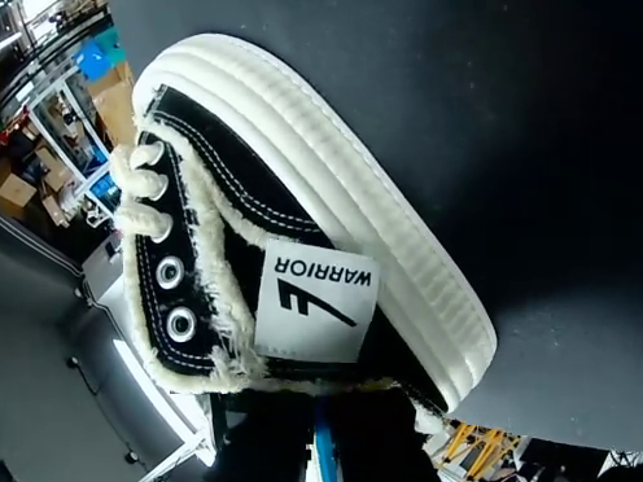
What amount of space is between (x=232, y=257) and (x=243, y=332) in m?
0.025

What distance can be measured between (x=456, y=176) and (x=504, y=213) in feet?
0.060

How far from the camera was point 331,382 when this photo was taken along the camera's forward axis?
0.267 feet

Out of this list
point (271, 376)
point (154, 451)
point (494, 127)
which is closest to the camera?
point (494, 127)

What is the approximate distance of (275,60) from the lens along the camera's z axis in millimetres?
91

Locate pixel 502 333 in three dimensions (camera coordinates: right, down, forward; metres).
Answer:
(0.080, 0.039, 0.096)

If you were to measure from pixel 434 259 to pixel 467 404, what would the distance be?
0.182m

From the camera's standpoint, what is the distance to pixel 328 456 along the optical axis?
79 millimetres

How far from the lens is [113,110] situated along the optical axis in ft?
1.831

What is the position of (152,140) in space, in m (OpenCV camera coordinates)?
(-0.074, -0.046, 0.098)

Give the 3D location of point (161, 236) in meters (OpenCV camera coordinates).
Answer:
(-0.060, -0.002, 0.089)

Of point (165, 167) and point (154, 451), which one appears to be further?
point (154, 451)

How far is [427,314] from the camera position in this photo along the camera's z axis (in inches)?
3.19

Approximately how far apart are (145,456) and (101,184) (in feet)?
9.829

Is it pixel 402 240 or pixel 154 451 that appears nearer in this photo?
pixel 402 240

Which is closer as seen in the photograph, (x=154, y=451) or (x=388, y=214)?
(x=388, y=214)

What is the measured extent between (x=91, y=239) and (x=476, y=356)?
12.682 feet

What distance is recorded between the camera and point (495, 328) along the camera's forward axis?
98 mm

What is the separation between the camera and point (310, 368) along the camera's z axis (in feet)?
0.251

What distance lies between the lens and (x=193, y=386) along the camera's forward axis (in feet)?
0.233

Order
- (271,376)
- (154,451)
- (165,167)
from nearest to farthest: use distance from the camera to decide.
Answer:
1. (271,376)
2. (165,167)
3. (154,451)

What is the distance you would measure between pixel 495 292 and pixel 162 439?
3456 mm

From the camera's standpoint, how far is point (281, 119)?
0.088 metres
